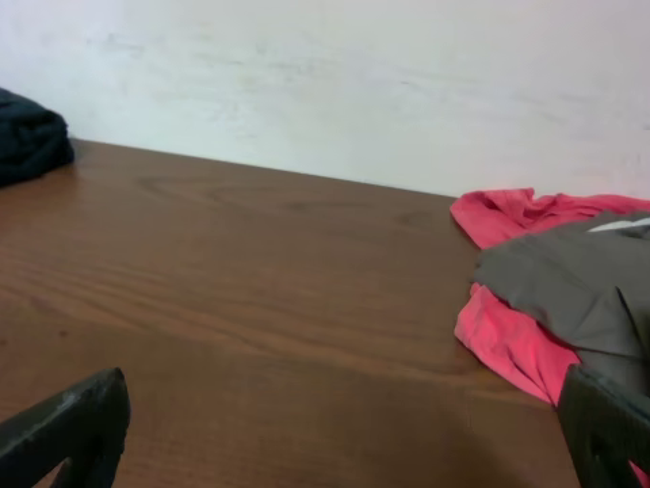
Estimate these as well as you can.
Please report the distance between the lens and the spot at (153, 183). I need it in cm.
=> 56.1 centimetres
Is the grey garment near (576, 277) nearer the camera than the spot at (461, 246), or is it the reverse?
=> the grey garment near (576, 277)
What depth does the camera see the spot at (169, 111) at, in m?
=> 0.618 metres
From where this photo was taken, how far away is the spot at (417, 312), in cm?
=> 38.7 centimetres
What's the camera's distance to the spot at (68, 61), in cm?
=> 61.2 centimetres
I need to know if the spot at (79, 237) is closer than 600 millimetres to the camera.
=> yes
